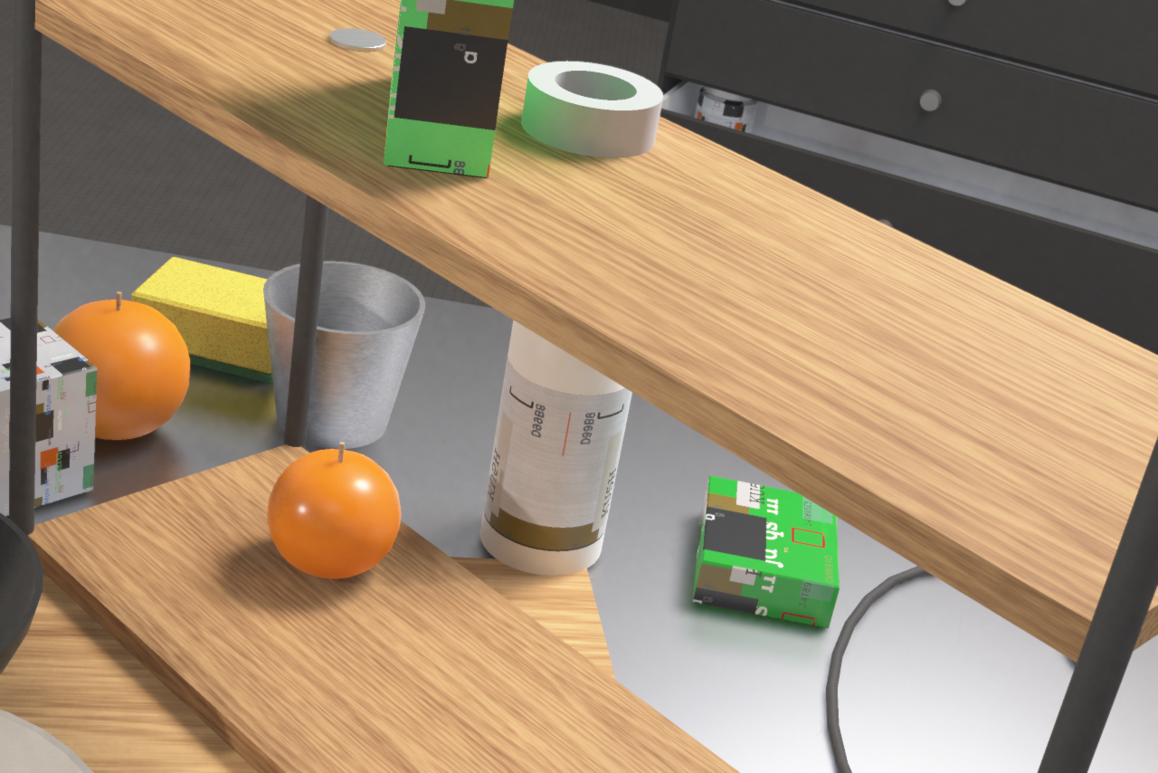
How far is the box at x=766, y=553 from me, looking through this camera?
36 inches
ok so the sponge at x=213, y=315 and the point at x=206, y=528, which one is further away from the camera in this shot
the sponge at x=213, y=315
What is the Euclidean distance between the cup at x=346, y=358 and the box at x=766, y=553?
10 inches
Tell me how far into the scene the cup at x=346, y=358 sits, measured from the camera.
38 inches
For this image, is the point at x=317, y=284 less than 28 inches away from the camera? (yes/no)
no
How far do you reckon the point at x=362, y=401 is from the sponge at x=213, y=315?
5 inches
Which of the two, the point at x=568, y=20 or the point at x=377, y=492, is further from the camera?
the point at x=568, y=20
